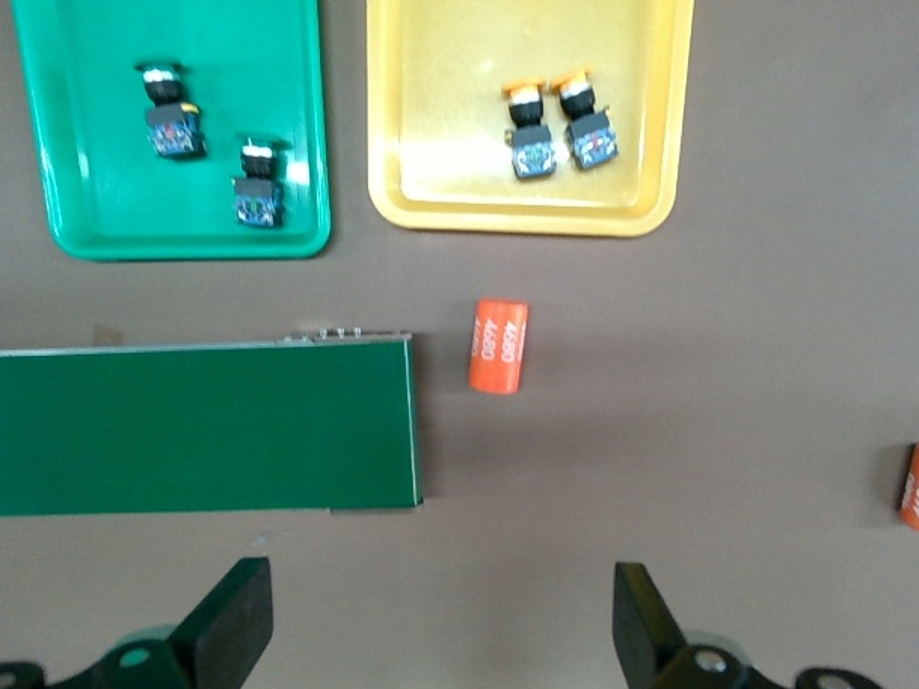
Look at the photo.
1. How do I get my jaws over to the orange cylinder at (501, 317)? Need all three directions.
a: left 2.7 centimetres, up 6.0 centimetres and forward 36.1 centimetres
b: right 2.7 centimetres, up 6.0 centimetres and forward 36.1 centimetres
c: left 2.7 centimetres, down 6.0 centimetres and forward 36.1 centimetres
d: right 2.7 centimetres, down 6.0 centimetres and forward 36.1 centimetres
b: right 2.7 centimetres, up 6.0 centimetres and forward 36.1 centimetres
